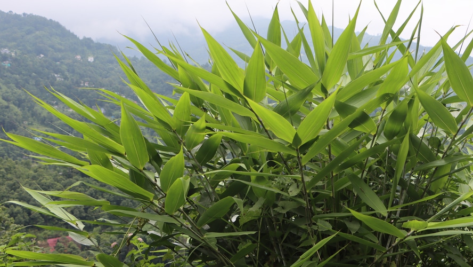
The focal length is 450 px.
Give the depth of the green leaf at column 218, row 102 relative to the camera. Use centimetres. 112.4
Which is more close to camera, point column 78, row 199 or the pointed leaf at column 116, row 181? pointed leaf at column 116, row 181
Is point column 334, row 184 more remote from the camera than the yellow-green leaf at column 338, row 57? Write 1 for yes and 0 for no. 1
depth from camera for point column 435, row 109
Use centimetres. 117.4
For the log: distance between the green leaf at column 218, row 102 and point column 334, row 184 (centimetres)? 43.5
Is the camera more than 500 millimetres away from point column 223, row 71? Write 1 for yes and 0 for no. 1
